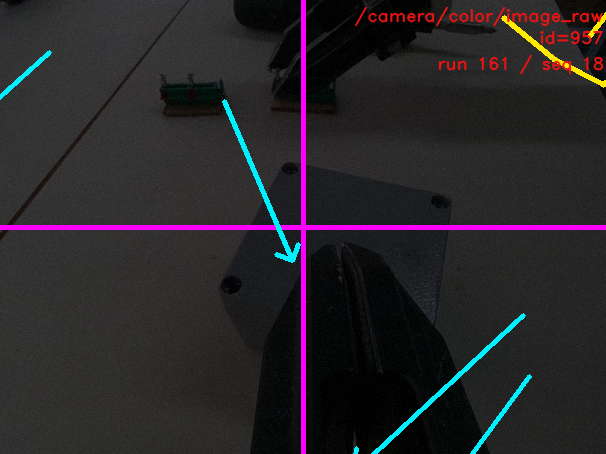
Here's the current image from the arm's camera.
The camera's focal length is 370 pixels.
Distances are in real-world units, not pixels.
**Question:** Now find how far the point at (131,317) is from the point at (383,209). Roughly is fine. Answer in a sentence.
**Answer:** I'd say 136 mm.

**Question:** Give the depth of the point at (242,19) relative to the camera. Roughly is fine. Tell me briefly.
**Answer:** Looks like 343 mm.

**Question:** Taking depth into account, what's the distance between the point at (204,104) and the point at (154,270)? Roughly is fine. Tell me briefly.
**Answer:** Straight line: 142 mm.

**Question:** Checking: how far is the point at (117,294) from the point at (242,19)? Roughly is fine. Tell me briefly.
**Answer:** Somewhere around 275 mm.

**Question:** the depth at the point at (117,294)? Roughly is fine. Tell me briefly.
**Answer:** About 196 mm from the camera.

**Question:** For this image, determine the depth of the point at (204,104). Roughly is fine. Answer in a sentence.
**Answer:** The camera is 284 mm from the point at (204,104).

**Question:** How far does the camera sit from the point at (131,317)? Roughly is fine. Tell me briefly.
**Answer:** About 187 mm.

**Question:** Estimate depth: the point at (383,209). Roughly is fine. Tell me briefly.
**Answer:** 155 mm or so.

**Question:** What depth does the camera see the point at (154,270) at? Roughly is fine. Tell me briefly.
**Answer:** Roughly 204 mm from the viewpoint.

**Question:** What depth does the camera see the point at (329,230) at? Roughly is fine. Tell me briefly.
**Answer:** Estimated at 149 mm.

